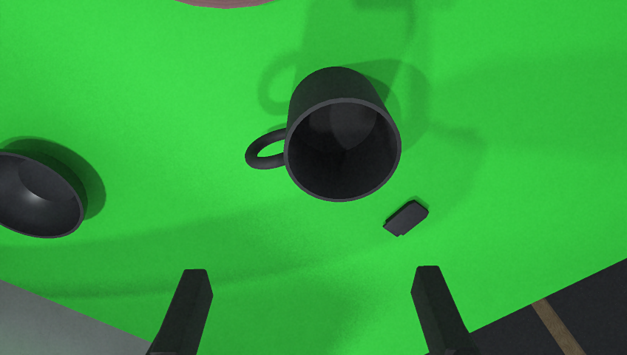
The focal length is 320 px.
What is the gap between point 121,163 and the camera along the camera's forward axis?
1.038 ft

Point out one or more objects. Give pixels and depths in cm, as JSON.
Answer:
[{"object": "bowl", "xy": [39, 194], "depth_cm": 33.0}, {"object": "plug", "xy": [406, 218], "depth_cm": 35.3}, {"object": "mug", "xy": [334, 137], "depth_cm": 30.1}]

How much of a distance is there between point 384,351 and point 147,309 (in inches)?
14.31

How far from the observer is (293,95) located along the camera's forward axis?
0.885 feet

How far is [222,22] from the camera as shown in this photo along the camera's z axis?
25.0cm

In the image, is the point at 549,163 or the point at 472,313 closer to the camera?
the point at 549,163

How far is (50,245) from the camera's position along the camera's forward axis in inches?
14.70

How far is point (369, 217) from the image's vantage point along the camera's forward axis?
0.36m

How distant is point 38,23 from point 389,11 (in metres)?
0.27

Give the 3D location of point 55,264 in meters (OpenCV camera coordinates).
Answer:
(-0.316, 0.106, 0.391)

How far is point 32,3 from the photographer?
24.0 cm

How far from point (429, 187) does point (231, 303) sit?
11.95 inches

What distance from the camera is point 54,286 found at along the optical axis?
1.353 ft

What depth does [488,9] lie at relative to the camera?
249mm

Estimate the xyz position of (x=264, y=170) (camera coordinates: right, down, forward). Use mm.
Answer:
(-50, -7, 324)

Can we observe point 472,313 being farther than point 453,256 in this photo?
Yes

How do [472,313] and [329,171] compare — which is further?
[472,313]

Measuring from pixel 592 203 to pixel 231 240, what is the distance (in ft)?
1.35
